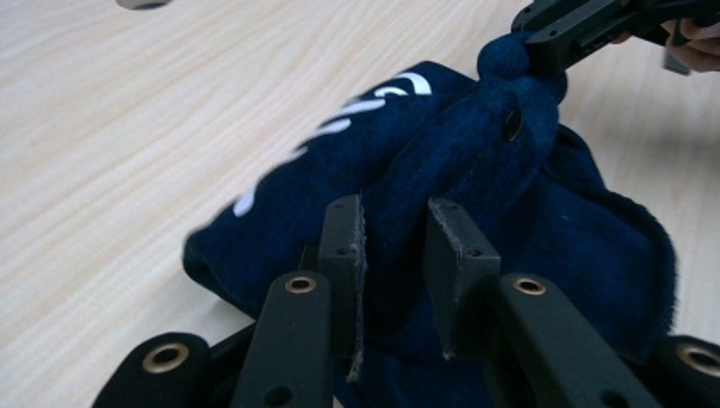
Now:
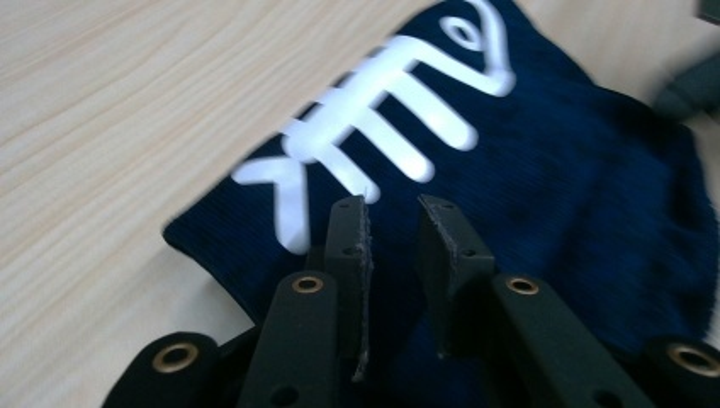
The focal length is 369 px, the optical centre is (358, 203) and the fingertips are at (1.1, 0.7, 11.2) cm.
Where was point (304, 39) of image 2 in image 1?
[316, 98]
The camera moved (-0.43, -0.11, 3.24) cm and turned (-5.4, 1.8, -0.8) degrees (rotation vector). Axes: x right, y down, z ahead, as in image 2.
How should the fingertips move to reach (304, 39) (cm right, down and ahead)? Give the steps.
In image 1: (316, 98)
Lens distortion: small
With the camera's turn undone = (316, 98) rotated by (5.4, -1.8, 0.8) degrees = (304, 58)
Parallax in y = 58 − 39 = 19 px
Pixels from centre = 58 − 203 = -145 px
Depth = (focal length × move down − pixels from centre × move ahead) / parallax = (369 × (-0.11) − (-145) × 3.24) / 19 = (-40.59 − (-469.8)) / 19 = 429.21 / 19 = 22.6 cm
Right of the camera = (x − centre x) × depth / focal length = (304 − 358) × 22.6 / 369 = -3.3 cm
Down from the camera = (y − centre y) × depth / focal length = (39 − 203) × 22.6 / 369 = -10.0 cm
From the fingertips = (right, down, depth) − fingertips = (-3.3, -10.0, 22.6) − (1.1, 0.7, 11.2) = (-4.4, -10.7, 11.4) cm
Between the fingers? no
